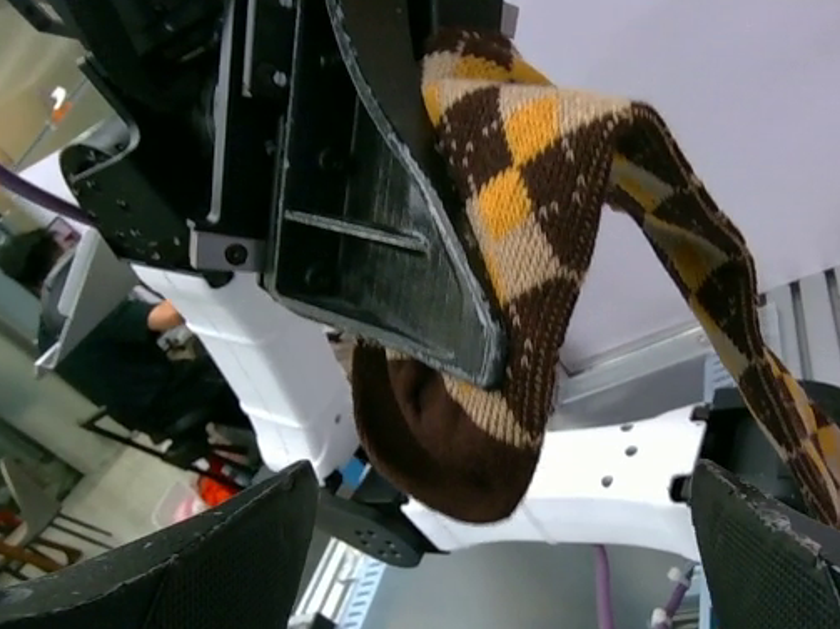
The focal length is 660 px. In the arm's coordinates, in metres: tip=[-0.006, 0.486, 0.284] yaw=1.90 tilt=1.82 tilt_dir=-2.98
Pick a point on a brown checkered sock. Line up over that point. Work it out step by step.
Brown checkered sock: pixel (536, 197)
Where the gripper would land: (502, 472)
Gap right in the image ≈ 0.040 m
Gap up in the image ≈ 0.003 m
Image right, in the arm's axes = (cos(yaw), sin(yaw)) = (cos(1.90), sin(1.90)) = (-0.323, 0.946)
Image up, in the arm's axes = (-sin(yaw), cos(yaw)) = (-0.946, -0.323)
Move = gap right × image right + gap up × image up = 0.040 × (-0.323, 0.946) + 0.003 × (-0.946, -0.323) = (-0.016, 0.037) m
New position = tip + move = (-0.006, 0.486) + (-0.016, 0.037) = (-0.022, 0.523) m
Length of the move = √((-0.016)² + 0.037²) = 0.040 m
Lined up already (within 0.02 m)? 0.040 ≥ 0.02, so no
